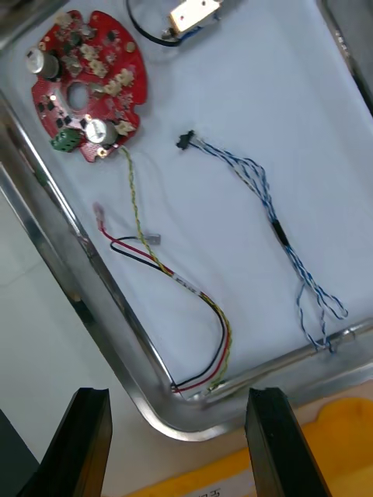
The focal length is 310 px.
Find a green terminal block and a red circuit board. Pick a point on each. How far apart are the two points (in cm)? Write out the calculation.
Green terminal block: pixel (69, 138), depth ≈ 21.3 cm
Red circuit board: pixel (123, 50), depth ≈ 19.4 cm
Difference across the image ≈ 6.5 cm
Depth difference = 21.3 − 19.4 = 1.9 cm
Distance = √(difference across the image² + depth difference²) = √(6.5² + 1.9²) = 6.8 cm
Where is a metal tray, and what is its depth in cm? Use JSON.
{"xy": [33, 182], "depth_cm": 22.1}
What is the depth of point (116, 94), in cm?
20.0
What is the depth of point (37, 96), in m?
0.22
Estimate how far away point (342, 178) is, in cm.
20.3
